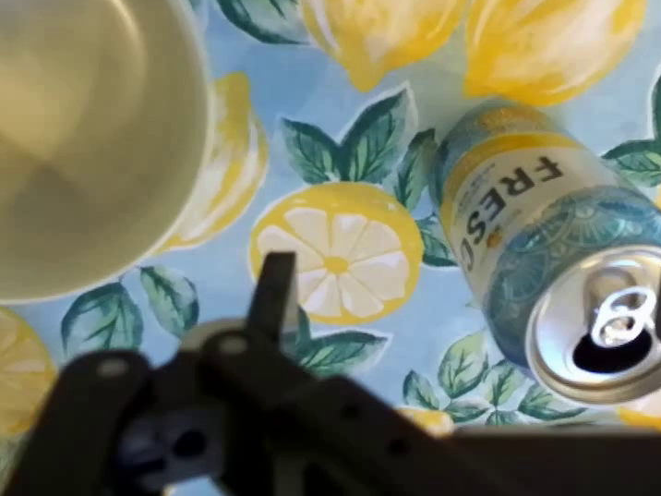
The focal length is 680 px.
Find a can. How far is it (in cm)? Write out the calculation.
Position in the image: (561, 238)
Edge pixels: (494, 338), (624, 179)
Apparent size = sqrt((624 - 494)^2 + (338 - 179)^2) = 205 px
Actual size: about 6.3 cm
Depth = focal length * actual size / apparent size = 680 * 6.3 / 205 = 20.9 cm
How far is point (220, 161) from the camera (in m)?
0.288
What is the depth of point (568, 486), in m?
0.086
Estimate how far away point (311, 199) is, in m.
0.298
